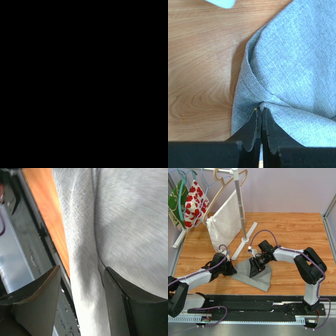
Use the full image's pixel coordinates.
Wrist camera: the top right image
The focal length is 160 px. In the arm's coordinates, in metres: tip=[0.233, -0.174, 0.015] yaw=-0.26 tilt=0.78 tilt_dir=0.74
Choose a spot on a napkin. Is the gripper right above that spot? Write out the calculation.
Napkin: pixel (318, 56)
Spot straight below the gripper: (257, 109)
Offset right in the picture: about 0.074 m
Offset up in the picture: about 0.050 m
Picture right, in the arm's axes = (cos(yaw), sin(yaw)) = (cos(-0.26), sin(-0.26)) = (0.966, -0.257)
Picture up, in the arm's axes = (-sin(yaw), cos(yaw)) = (0.257, 0.966)
Move = offset right * picture right + offset up * picture up = 0.074 * (0.966, -0.257) + 0.050 * (0.257, 0.966) = (0.084, 0.029) m
Goal = tip + move = (0.233, -0.174) + (0.084, 0.029) = (0.317, -0.145) m
Distance to move = sqrt(0.084^2 + 0.029^2) = 0.089 m
Lined up (within 0.02 m)? 0.089 >= 0.02, so no
